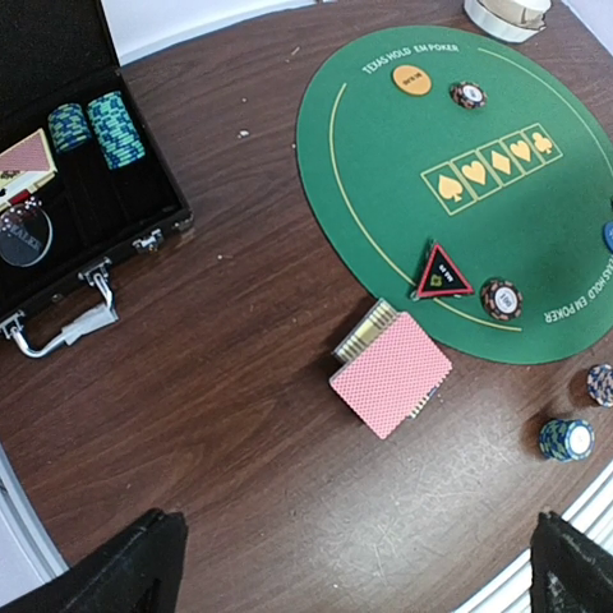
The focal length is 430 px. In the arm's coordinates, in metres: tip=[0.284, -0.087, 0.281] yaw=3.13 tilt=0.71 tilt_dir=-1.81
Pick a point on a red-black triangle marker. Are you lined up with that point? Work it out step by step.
Red-black triangle marker: pixel (443, 280)
Where the gripper would land if lowered vertically: (291, 461)
Error right in the picture ≈ 0.140 m
Error up in the picture ≈ 0.169 m
Picture right, in the arm's axes = (cos(yaw), sin(yaw)) = (cos(3.13), sin(3.13)) = (-1.000, 0.012)
Picture up, in the arm's axes = (-sin(yaw), cos(yaw)) = (-0.012, -1.000)
Move = error right × picture right + error up × picture up = 0.140 × (-1.000, 0.012) + 0.169 × (-0.012, -1.000) = (-0.142, -0.167) m
Goal = tip + move = (0.284, -0.087) + (-0.142, -0.167) = (0.142, -0.254) m
Length of the move = √((-0.142)² + (-0.167)²) = 0.219 m
Lined up (within 0.02 m)? 0.219 ≥ 0.02, so no
